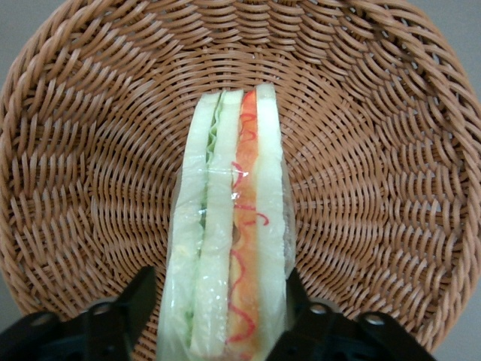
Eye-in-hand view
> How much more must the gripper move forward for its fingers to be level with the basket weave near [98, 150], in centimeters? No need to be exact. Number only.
6
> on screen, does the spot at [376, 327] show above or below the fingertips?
below
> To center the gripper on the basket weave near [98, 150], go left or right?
left
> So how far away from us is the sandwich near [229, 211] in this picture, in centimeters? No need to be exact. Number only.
12
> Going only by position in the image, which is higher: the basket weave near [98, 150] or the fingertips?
the basket weave near [98, 150]
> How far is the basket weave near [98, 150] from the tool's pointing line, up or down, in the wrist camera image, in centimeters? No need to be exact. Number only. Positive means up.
+7
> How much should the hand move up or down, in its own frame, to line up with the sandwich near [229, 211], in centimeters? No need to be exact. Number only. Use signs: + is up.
+5
